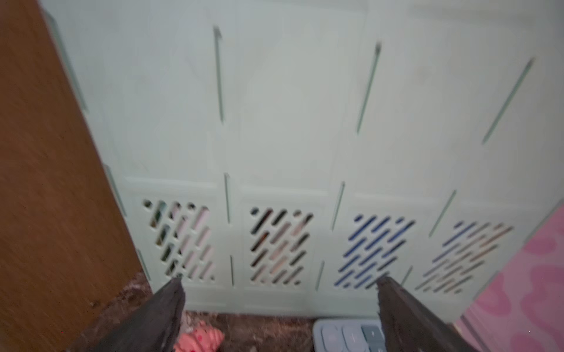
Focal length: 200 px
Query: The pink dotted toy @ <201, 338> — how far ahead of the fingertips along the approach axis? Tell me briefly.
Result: 1.3 in from the fingertips.
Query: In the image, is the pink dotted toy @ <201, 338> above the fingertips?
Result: No.
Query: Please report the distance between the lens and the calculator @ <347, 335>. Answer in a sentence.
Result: That's 7.7 in.
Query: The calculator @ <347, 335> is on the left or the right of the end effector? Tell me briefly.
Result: From what I can see, right.
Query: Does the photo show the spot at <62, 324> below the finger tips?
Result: Yes.
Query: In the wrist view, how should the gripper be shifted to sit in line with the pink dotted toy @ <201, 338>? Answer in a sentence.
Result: Jog 2.7 in to the left and 4.2 in down.
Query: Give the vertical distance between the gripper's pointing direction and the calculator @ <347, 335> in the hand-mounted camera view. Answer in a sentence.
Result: Nudge it 5.2 in down.
